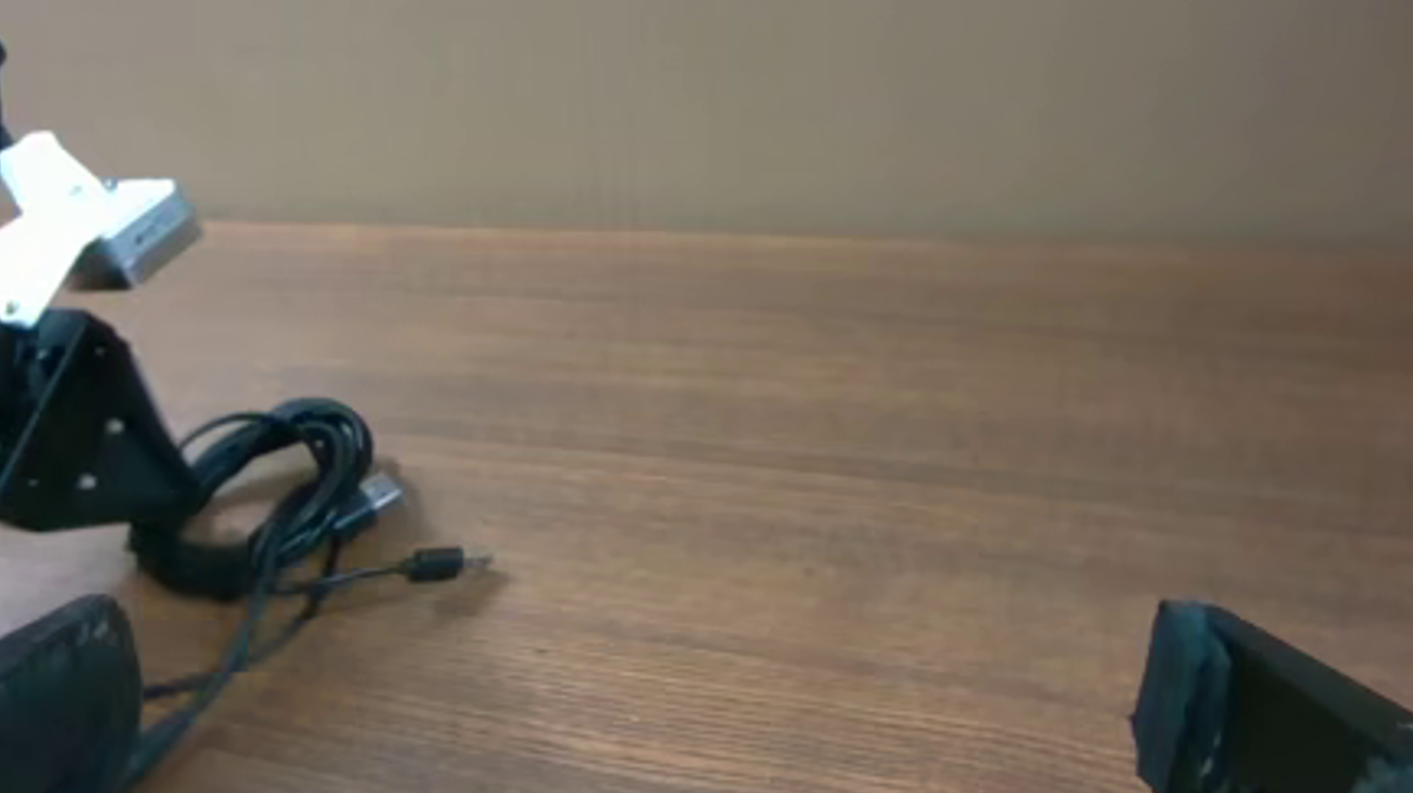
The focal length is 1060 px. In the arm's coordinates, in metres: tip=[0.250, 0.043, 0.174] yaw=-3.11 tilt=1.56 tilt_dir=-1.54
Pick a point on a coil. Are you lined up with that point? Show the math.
Coil: pixel (275, 494)
Where the gripper would land, going straight down: below the image
Offset right in the image ≈ -0.174 m
Offset up in the image ≈ 0.285 m
Image right, in the arm's axes = (cos(yaw), sin(yaw)) = (cos(-3.11), sin(-3.11)) = (-1.000, -0.032)
Image up, in the arm's axes = (-sin(yaw), cos(yaw)) = (0.032, -1.000)
Move = offset right × image right + offset up × image up = -0.174 × (-1.000, -0.032) + 0.285 × (0.032, -1.000) = (0.183, -0.279) m
Target = tip + move = (0.250, 0.043) + (0.183, -0.279) = (0.433, -0.236) m
Distance to move = √(0.183² + (-0.279)²) = 0.334 m
Lined up (within 0.02 m)? 0.334 ≥ 0.02, so no
